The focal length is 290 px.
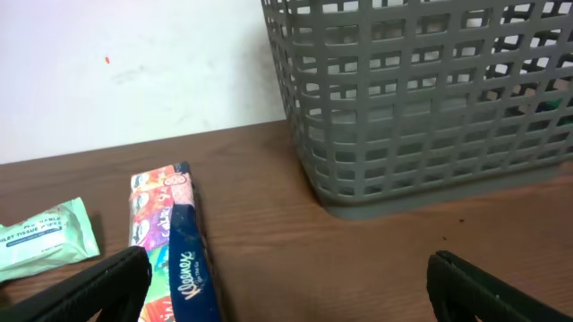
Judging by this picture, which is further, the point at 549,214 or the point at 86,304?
the point at 549,214

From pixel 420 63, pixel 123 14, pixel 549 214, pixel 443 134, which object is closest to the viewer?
pixel 420 63

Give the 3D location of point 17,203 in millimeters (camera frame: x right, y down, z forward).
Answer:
(-423, 66, 450)

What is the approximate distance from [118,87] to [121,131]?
9.2 centimetres

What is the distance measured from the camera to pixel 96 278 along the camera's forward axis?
71mm

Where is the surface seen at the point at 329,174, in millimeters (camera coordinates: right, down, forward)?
(44, 14, 315)

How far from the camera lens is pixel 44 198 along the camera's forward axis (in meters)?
0.455

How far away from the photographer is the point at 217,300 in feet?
0.730

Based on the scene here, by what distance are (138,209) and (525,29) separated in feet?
1.312

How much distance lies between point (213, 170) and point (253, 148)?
3.50 inches

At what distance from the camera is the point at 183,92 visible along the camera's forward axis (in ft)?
1.864

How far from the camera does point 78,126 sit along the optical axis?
1.862 feet

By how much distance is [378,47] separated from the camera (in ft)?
0.721

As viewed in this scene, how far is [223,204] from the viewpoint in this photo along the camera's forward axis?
39.9 cm

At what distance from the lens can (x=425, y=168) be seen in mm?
307

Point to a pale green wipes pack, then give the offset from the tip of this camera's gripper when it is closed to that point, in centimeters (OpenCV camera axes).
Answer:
[45,234], offset (-26.2, 4.6, 21.6)

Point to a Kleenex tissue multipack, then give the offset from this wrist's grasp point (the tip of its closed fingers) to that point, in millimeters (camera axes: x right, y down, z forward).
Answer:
(170, 259), offset (-99, 50, 151)

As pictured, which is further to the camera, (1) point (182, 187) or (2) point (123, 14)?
(2) point (123, 14)

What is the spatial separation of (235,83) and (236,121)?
81 millimetres
